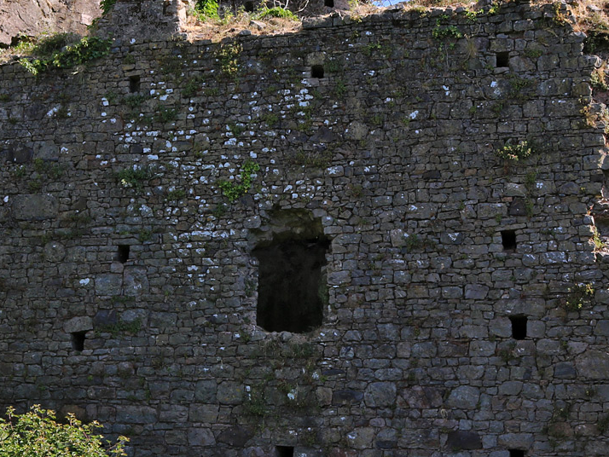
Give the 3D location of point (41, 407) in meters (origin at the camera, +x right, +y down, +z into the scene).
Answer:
(-3.30, 2.24, 10.54)

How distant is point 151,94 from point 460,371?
17.4 ft

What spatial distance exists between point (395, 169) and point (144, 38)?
12.8 ft

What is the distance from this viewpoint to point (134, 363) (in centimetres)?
1041

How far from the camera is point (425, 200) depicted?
10158mm

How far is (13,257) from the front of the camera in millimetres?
11092

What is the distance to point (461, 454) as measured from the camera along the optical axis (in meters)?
9.45

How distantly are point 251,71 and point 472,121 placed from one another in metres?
2.89

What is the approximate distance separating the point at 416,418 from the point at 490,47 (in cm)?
453

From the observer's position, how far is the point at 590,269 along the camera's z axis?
966 cm

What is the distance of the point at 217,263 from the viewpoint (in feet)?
34.4

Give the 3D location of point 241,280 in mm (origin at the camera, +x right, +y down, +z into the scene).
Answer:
(-770, 633, 10416)

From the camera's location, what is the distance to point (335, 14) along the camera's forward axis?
10895 millimetres

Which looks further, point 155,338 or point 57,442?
point 155,338

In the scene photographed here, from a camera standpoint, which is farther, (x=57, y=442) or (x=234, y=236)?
(x=234, y=236)

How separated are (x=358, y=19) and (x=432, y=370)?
4.44 metres

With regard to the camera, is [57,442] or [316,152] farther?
[316,152]

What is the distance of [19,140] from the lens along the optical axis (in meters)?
11.5

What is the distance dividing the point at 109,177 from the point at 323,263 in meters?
3.09

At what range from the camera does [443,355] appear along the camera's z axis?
32.0ft

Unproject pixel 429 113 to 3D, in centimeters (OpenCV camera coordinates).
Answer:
(151, -139, 1039)
